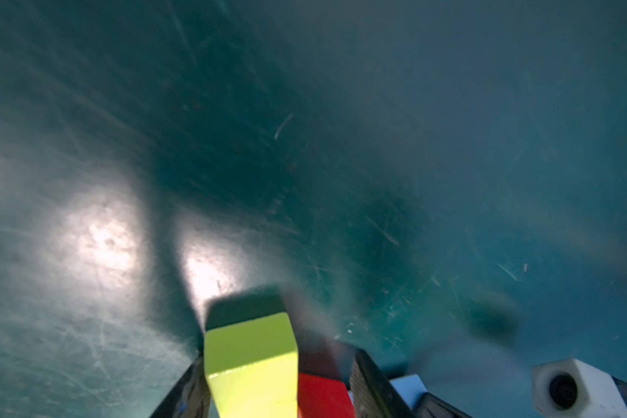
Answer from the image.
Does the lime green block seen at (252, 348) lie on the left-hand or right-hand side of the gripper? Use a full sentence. Measured against the claw, the lime green block seen at (252, 348) lies left.
